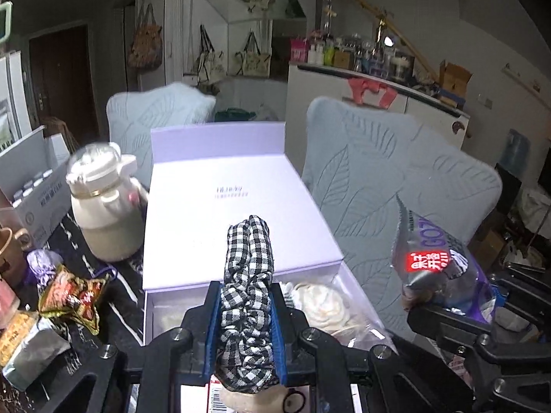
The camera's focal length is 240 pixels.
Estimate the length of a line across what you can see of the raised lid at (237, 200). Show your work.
Physical span ≈ 22.4 cm
Endpoints: (147, 211), (309, 192)
Span in the image = √((309 - 147)² + (211 - 192)²) = 163 px
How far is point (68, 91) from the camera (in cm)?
224.2
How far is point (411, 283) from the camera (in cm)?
7.3
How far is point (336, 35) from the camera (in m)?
1.17
